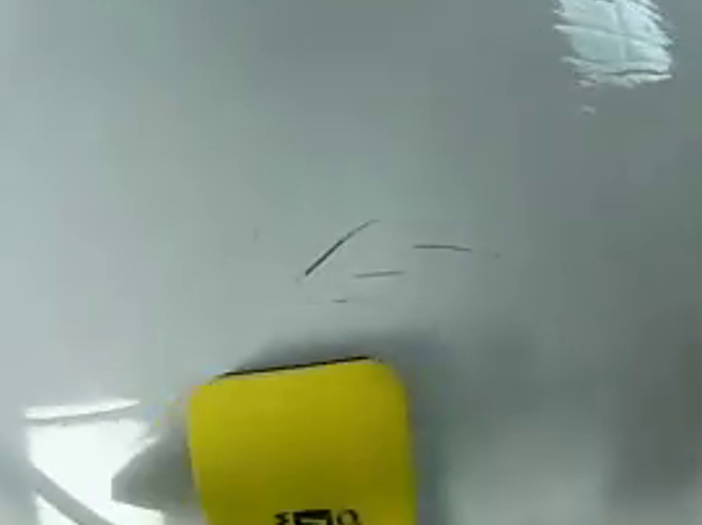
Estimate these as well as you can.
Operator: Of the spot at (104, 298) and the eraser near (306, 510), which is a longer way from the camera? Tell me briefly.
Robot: The farther one is the spot at (104, 298).
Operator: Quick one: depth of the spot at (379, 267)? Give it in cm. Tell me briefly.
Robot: Around 14.7 centimetres.
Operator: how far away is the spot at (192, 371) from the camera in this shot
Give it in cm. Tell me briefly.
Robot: About 14.1 centimetres.
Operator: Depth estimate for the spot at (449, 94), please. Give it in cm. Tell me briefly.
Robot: Depth: 15.6 centimetres.
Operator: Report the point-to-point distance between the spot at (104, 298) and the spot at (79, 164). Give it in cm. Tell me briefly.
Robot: Somewhere around 4.2 centimetres.
